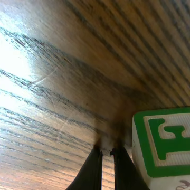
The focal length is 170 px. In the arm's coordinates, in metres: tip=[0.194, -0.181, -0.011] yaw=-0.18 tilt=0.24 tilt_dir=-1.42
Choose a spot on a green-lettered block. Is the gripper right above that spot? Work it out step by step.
Green-lettered block: at (181, 142)
Where the gripper would land: (105, 153)
Gap right in the image ≈ 0.029 m
Gap up in the image ≈ 0.030 m
Image right, in the arm's axes = (cos(yaw), sin(yaw)) = (cos(-0.18), sin(-0.18)) = (0.984, -0.179)
Image up, in the arm's axes = (-sin(yaw), cos(yaw)) = (0.179, 0.984)
Move = gap right · image right + gap up · image up = 0.029 · (0.984, -0.179) + 0.030 · (0.179, 0.984) = (0.034, 0.024) m
Goal = tip + move = (0.194, -0.181) + (0.034, 0.024) = (0.228, -0.157) m
Length of the move = √(0.034² + 0.024²) = 0.042 m
Lined up (within 0.02 m)? 0.042 ≥ 0.02, so no
